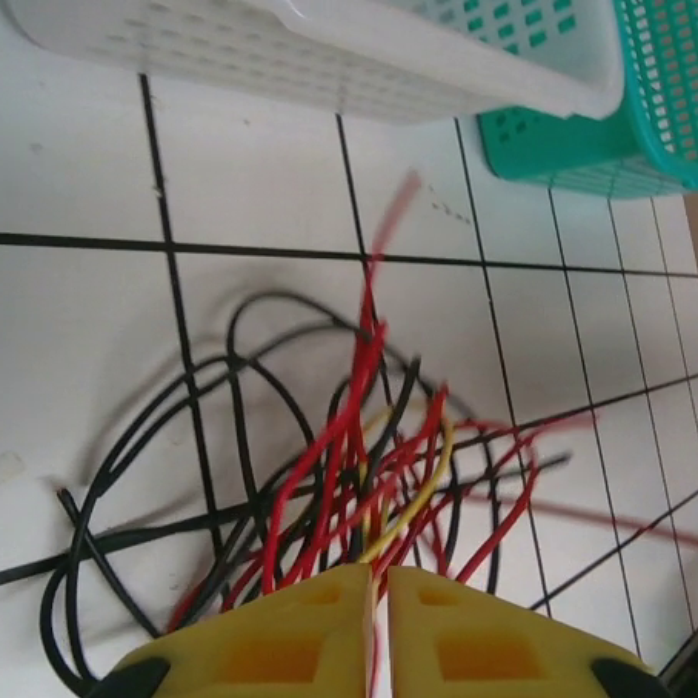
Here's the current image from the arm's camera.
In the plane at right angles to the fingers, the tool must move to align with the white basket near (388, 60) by 0.3 centimetres to the right and 7.5 centimetres up.
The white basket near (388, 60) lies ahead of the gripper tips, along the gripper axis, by 12.6 centimetres.
